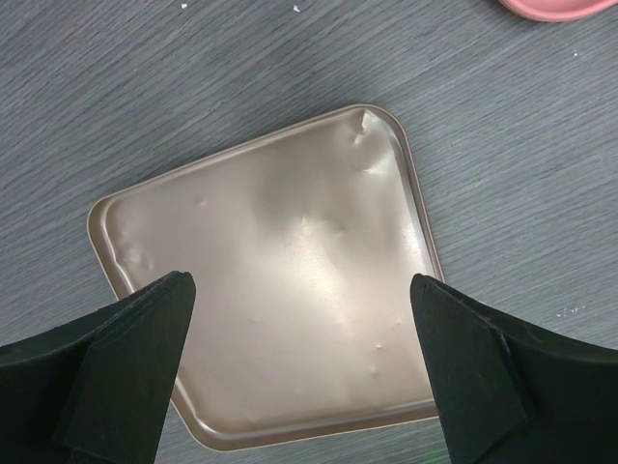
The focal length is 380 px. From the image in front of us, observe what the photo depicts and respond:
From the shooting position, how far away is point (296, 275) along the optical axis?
219 millimetres

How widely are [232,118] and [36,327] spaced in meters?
0.204

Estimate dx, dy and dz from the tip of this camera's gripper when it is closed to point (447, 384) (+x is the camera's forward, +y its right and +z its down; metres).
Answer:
(-0.037, 0.044, 0.026)

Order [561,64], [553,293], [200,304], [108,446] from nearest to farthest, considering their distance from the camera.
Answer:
[108,446] < [561,64] < [553,293] < [200,304]

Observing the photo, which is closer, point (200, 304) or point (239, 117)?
point (239, 117)

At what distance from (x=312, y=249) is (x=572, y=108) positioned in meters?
0.143

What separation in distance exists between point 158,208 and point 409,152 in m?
0.142

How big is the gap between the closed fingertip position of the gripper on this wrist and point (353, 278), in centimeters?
7.2

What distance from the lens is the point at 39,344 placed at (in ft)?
0.254

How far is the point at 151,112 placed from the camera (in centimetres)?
20.2

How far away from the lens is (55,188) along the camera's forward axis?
0.224m

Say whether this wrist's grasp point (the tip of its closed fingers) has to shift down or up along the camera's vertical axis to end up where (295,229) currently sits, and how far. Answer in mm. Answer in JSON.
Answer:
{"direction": "up", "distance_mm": 21}

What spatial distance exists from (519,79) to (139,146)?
0.196 m

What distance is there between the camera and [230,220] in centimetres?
21.4

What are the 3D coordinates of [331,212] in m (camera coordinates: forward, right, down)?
(0.205, 0.012, -0.012)

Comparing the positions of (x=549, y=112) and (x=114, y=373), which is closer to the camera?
(x=114, y=373)

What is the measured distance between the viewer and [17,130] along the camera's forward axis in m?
0.216

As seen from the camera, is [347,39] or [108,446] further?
[347,39]

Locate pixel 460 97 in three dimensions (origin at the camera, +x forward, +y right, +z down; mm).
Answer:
(179, 72, -65)

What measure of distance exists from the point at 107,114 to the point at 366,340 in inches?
7.66

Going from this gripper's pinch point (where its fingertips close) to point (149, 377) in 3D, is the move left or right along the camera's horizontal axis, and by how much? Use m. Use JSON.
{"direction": "left", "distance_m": 0.043}

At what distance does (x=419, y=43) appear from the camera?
0.175 m

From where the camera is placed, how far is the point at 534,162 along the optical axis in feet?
0.603

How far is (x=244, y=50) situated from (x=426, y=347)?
15.8 centimetres

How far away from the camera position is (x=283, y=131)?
0.638 feet

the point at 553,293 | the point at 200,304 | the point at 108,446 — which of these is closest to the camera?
the point at 108,446

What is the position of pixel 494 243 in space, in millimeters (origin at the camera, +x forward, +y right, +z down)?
(199, 98, 5)
